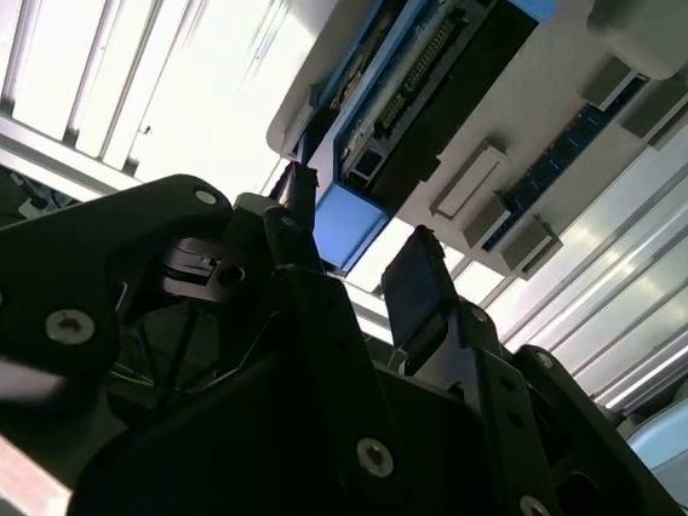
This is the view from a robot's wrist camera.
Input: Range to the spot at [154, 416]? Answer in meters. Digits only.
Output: 0.067
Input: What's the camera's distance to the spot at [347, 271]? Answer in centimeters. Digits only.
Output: 16.5
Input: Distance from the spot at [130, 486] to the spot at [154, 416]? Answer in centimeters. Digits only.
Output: 1.2
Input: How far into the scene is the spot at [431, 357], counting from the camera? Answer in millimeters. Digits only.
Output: 123
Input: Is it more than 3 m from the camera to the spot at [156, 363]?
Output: No
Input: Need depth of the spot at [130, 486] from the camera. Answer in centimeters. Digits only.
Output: 5.7
